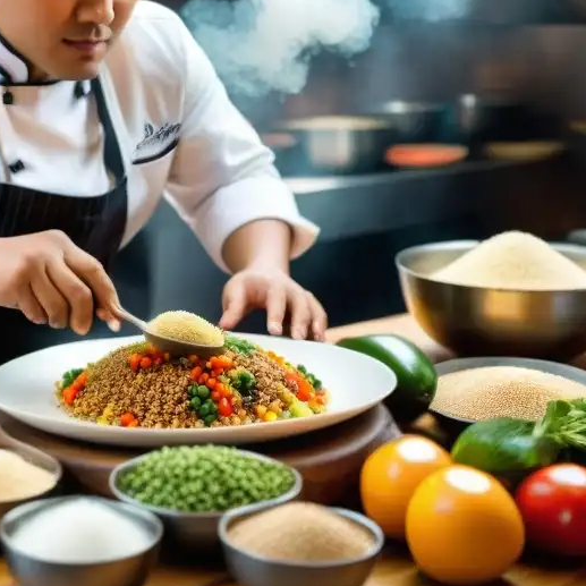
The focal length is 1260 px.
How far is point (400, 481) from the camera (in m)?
1.348
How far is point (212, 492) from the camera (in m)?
1.233
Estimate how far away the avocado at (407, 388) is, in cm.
167.8
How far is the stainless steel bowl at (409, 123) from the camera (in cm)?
510.2
